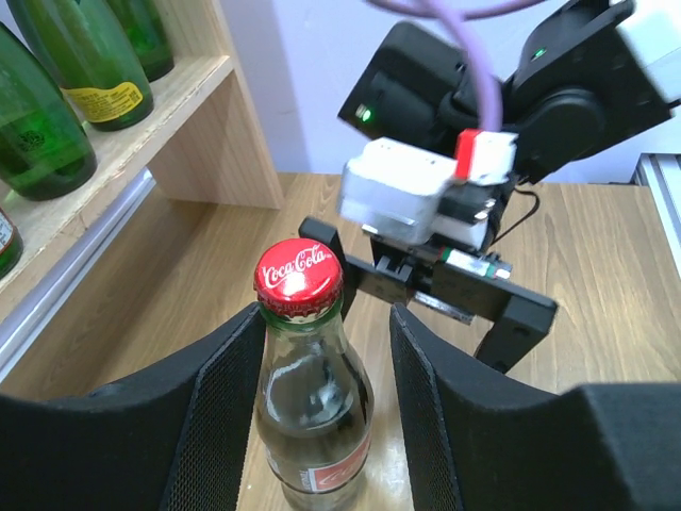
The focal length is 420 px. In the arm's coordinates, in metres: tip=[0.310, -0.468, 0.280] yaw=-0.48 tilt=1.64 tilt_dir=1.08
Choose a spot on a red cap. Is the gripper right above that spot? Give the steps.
Red cap: pixel (299, 274)
Going straight down, the gripper lands at: (325, 313)
Offset right in the picture ≈ -0.004 m
Offset up in the picture ≈ -0.002 m
Picture right, in the arm's axes = (cos(yaw), sin(yaw)) = (cos(-0.48), sin(-0.48)) = (0.887, -0.462)
Picture up, in the arm's axes = (-sin(yaw), cos(yaw)) = (0.462, 0.887)
Move = offset right × picture right + offset up × picture up = -0.004 × (0.887, -0.462) + (-0.002) × (0.462, 0.887) = (-0.004, 0.000) m
New position = tip + move = (0.310, -0.468) + (-0.004, 0.000) = (0.306, -0.468) m
Distance to move = √((-0.004)² + 0.000²) = 0.004 m
Lined up (within 0.02 m)? 0.004 < 0.02, so yes
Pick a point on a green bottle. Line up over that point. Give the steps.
Green bottle: pixel (48, 159)
Going straight down, the gripper lands at: (325, 313)
Offset right in the picture ≈ -0.198 m
Offset up in the picture ≈ 0.156 m
Picture right, in the arm's axes = (cos(yaw), sin(yaw)) = (cos(-0.48), sin(-0.48)) = (0.887, -0.462)
Picture up, in the arm's axes = (-sin(yaw), cos(yaw)) = (0.462, 0.887)
Move = offset right × picture right + offset up × picture up = -0.198 × (0.887, -0.462) + 0.156 × (0.462, 0.887) = (-0.104, 0.230) m
New position = tip + move = (0.310, -0.468) + (-0.104, 0.230) = (0.206, -0.238) m
Distance to move = √((-0.104)² + 0.230²) = 0.252 m
Already lined up (within 0.02 m)? 0.252 ≥ 0.02, so no
